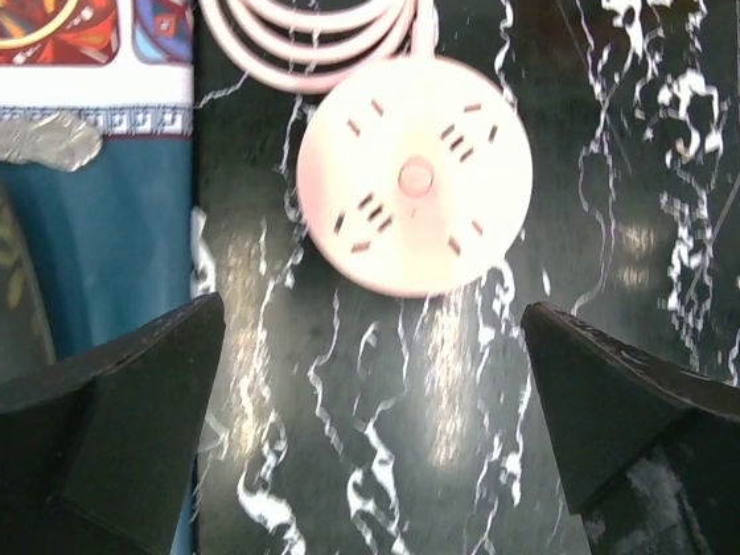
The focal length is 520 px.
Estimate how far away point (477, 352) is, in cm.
25.6
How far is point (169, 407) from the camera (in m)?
0.109
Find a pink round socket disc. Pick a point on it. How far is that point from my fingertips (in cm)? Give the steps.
Where the fingertips would meet: pixel (377, 309), depth ≈ 14.9 cm
Pink round socket disc: pixel (415, 161), depth ≈ 21.6 cm
Ahead = object depth − fingertip depth = 21.6 − 14.9 = 6.7 cm
Right of the fingertips ≈ 1.5 cm
Down from the fingertips ≈ -5.3 cm
Straight-line distance = √(ahead² + right² + down²) = √(6.7² + 1.5² + (-5.3)²) = 8.7 cm
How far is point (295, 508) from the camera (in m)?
0.259
